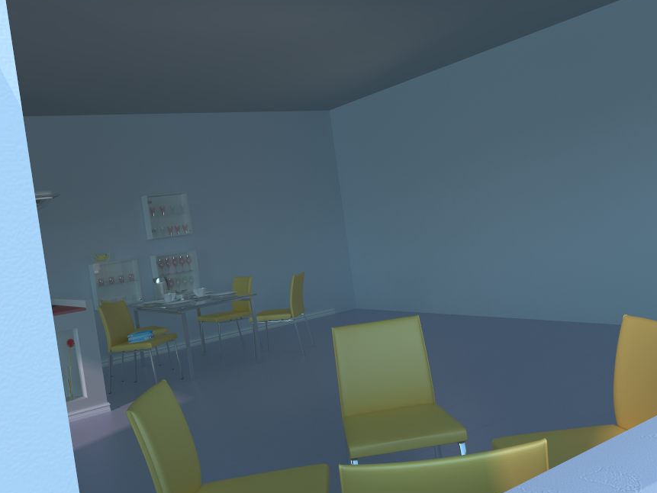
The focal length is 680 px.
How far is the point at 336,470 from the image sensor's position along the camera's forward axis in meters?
3.03

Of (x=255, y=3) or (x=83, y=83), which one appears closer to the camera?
(x=255, y=3)

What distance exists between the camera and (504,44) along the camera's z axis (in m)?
6.16

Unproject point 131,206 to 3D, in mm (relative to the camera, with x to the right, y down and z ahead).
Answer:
(-2023, -412, 6937)

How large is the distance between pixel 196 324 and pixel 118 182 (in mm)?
1702

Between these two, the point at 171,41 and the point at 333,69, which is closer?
the point at 171,41

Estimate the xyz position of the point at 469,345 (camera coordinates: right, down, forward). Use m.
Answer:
(1.11, 0.78, 5.35)

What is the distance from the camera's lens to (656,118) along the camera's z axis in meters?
4.98

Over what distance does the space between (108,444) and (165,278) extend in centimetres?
269

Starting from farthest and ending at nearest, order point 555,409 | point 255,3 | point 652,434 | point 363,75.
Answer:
point 363,75, point 255,3, point 555,409, point 652,434

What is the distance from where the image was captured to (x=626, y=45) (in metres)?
5.18

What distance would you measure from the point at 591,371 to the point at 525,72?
2942 mm

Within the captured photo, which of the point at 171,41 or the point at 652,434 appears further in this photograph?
the point at 171,41

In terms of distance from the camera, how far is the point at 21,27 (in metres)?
4.00

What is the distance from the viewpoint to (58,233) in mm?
6512

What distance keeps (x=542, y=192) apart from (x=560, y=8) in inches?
59.1

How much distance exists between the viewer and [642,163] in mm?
5073

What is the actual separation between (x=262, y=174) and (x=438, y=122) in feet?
7.08

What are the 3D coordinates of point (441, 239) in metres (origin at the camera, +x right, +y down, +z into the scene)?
(1.17, -0.08, 7.00)

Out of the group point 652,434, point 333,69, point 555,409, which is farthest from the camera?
point 333,69

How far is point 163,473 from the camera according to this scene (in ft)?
5.61

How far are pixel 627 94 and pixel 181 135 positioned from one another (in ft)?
14.4

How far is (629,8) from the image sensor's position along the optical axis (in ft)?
16.9
